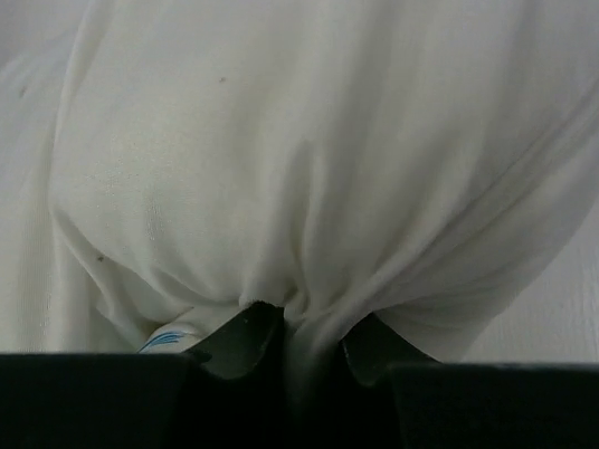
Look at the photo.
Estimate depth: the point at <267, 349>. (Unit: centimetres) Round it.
Somewhere near 8 centimetres.
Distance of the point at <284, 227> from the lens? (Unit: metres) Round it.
It's about 0.10 metres away.
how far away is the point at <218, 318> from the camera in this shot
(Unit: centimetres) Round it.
12 centimetres, roughly.
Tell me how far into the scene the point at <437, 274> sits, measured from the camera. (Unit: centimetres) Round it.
The point at <437, 274> sits about 12 centimetres away.
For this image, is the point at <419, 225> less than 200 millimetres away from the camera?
yes
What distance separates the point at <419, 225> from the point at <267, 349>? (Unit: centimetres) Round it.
They're about 5 centimetres apart.
